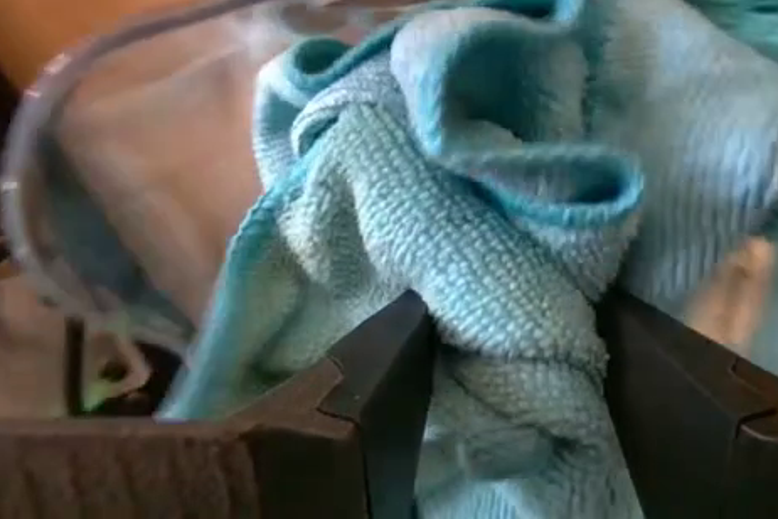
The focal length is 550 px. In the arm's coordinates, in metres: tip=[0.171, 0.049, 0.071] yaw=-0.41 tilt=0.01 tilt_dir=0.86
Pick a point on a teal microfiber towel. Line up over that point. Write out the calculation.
Teal microfiber towel: pixel (509, 250)
Going straight down, the gripper lands at: (522, 315)
Offset right in the picture ≈ -0.003 m
Offset up in the picture ≈ 0.019 m
Picture right, in the arm's axes = (cos(yaw), sin(yaw)) = (cos(-0.41), sin(-0.41)) = (0.917, -0.399)
Picture up, in the arm's axes = (-sin(yaw), cos(yaw)) = (0.399, 0.917)
Move = offset right * picture right + offset up * picture up = -0.003 * (0.917, -0.399) + 0.019 * (0.399, 0.917) = (0.005, 0.019) m
New position = tip + move = (0.171, 0.049) + (0.005, 0.019) = (0.176, 0.068) m
Distance to move = sqrt(0.005^2 + 0.019^2) = 0.01965 m
Lined up already (within 0.02 m)? 0.01965 < 0.02, so yes
